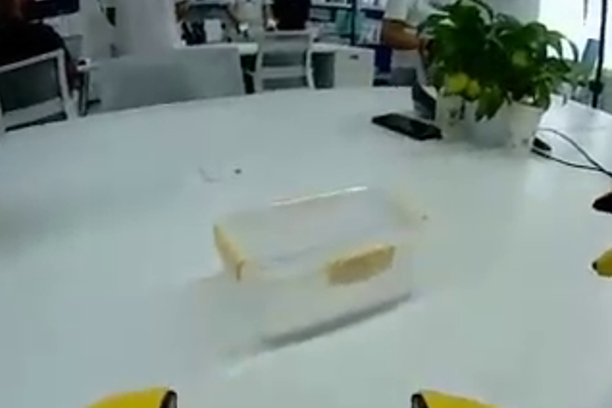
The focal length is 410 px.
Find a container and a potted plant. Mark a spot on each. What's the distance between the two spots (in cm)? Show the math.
Container: pixel (316, 260), depth ≈ 30.1 cm
Potted plant: pixel (501, 66), depth ≈ 72.0 cm
Gap in the image plane ≈ 52.2 cm
Depth gap = 72.0 - 30.1 = 41.9 cm
Total distance = √(gap in the image plane² + depth gap²) = √(52.2² + 41.9²) = 66.9 cm
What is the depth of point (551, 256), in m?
0.423
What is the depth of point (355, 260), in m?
0.310
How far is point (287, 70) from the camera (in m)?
3.296
